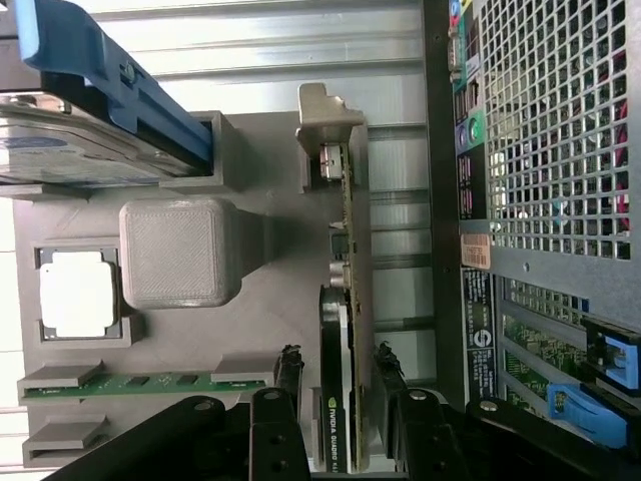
> Checking: how far is pixel (366, 244) from my camera right now? Round it. Answer in a sentence.
It's roughly 0.24 metres from the lens.
> Need the farther of the gpu at (336, 381) and the grey fixture tray at (270, 301) from the camera. Answer in a sentence.
The grey fixture tray is further away.
> What's the range from the camera to the processor at (78, 293)? Round it. Tell me briefly.
Close to 0.22 metres.
> Kindly provide the distance between the plain grey block at (178, 251) and the computer case at (541, 130). Round it. Tell me briefly.
Best guess: 0.13 metres.
> Seen from the camera, which is farther off, the computer case at (541, 130) or the memory stick at (131, 381)? Answer in a sentence.
It's the memory stick.
> Please tell me the depth of the plain grey block at (178, 251) as seen from the camera. Round it. Answer in a sentence.
It's roughly 0.10 metres from the lens.
> Give me the depth of pixel (275, 42). Round it. Answer in a sentence.
It's 0.24 metres away.
